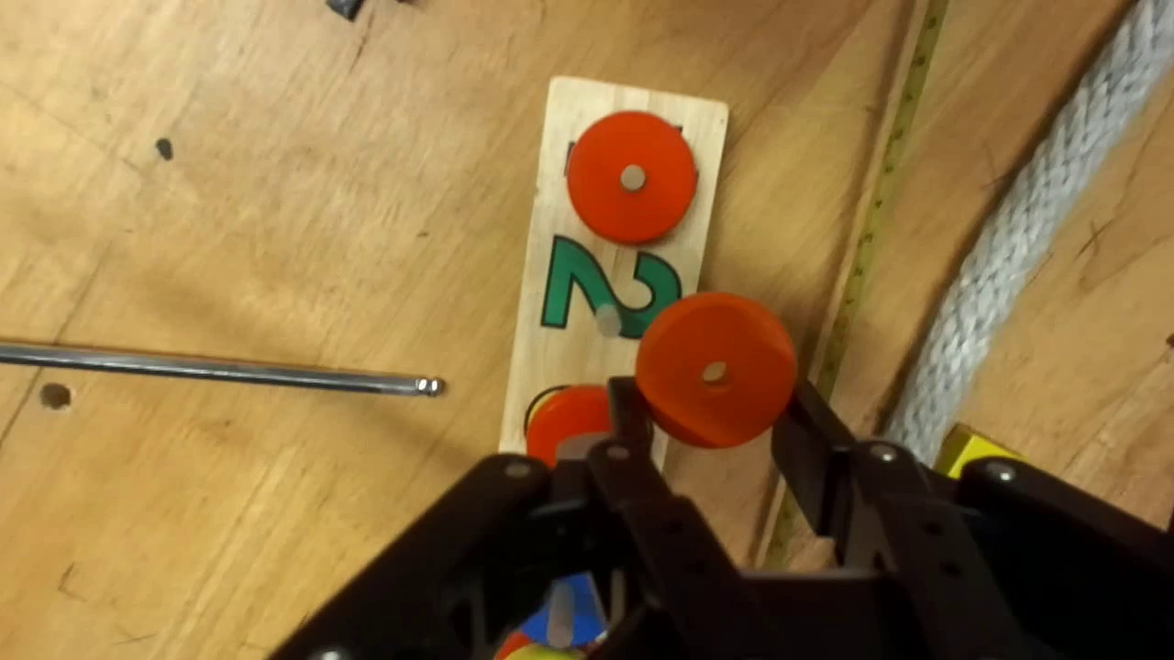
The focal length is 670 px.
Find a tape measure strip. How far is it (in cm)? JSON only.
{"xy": [867, 239], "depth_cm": 20.0}
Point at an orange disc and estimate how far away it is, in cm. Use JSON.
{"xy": [631, 207], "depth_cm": 19.0}
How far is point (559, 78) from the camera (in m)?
0.193
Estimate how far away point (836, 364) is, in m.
0.205
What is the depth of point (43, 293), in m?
0.213
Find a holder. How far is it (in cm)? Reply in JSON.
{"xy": [550, 353], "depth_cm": 21.0}
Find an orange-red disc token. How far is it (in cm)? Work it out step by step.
Pixel: (715, 418)
Opposite edges: (681, 299), (753, 438)
Size in the image = sqrt((753 - 681)^2 + (438 - 299)^2) = 157 px
Actual size ≈ 3.7 cm
Distance from the camera = focal length * actual size / size in the image = 670 * 3.7 / 157 = 15.8 cm
